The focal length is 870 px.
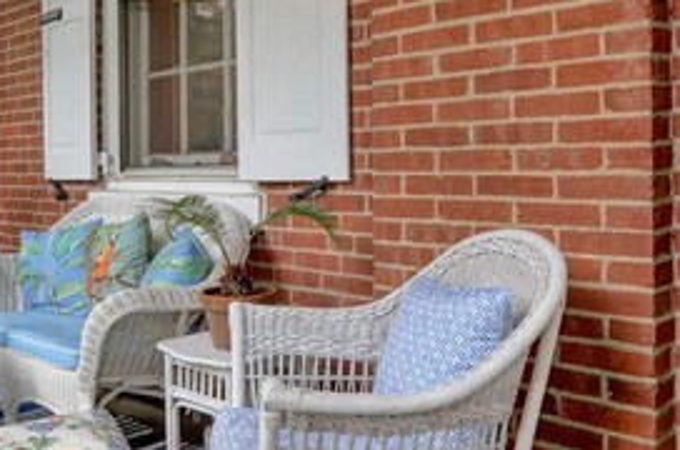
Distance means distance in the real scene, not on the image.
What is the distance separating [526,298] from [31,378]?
181cm

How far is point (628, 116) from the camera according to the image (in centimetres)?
203

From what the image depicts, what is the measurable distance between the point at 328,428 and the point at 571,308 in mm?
825

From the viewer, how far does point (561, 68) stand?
7.03ft

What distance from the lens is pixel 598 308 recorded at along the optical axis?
2116 millimetres

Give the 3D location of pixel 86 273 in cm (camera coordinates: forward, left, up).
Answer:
(345, 103, -20)

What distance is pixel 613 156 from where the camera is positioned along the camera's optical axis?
2057mm

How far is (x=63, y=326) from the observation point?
125 inches

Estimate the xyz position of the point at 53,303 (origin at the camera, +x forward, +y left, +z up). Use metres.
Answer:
(3.53, 1.19, -0.33)

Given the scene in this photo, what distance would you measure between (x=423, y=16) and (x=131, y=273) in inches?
60.3

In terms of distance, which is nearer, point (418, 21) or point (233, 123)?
point (418, 21)

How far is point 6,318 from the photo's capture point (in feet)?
10.9

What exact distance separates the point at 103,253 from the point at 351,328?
1.50 metres

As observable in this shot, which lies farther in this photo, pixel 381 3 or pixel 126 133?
pixel 126 133

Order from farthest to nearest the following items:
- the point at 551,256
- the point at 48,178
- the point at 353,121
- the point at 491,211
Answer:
the point at 48,178 > the point at 353,121 > the point at 491,211 > the point at 551,256

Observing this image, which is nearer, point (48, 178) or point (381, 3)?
point (381, 3)

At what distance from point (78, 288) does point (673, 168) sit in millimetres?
2321

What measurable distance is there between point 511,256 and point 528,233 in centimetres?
7

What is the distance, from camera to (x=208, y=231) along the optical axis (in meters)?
3.01

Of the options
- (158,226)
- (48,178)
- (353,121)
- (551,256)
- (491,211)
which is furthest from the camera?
(48,178)

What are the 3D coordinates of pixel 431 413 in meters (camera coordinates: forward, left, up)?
(1.66, -0.17, -0.36)

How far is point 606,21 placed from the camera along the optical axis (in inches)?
81.0

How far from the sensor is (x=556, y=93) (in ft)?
7.07
